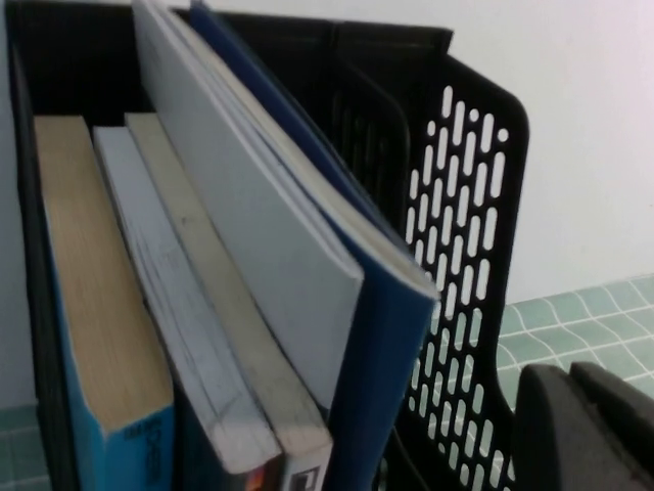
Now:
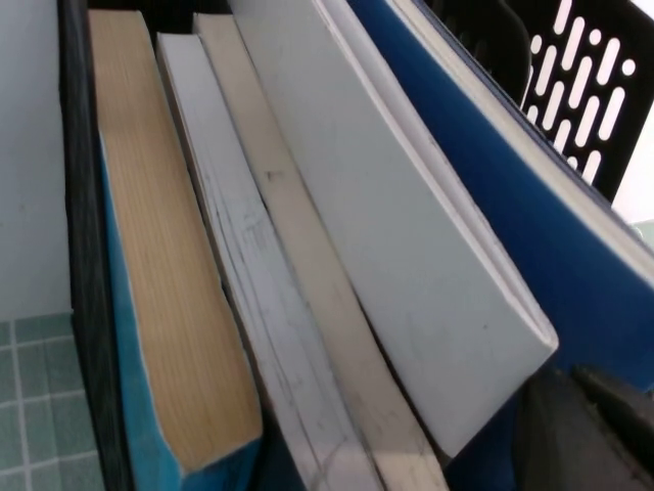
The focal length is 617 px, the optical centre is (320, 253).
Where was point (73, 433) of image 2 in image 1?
out of view
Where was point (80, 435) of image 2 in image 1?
out of view
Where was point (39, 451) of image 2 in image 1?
out of view
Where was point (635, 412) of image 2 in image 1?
on the gripper
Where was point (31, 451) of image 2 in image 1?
out of view
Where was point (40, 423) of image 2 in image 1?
out of view
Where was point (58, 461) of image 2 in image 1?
out of view
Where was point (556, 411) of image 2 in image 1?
on the gripper
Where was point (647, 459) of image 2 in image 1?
on the gripper
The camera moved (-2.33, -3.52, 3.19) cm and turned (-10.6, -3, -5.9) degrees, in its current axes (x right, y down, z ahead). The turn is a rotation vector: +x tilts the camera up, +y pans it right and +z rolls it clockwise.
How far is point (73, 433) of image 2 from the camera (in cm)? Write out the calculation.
Same point in image 1: out of view, so can't triangulate
Depth ~ 34.2 cm
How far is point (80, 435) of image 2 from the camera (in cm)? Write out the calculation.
Same point in image 1: out of view, so can't triangulate
Depth ~ 34.3 cm
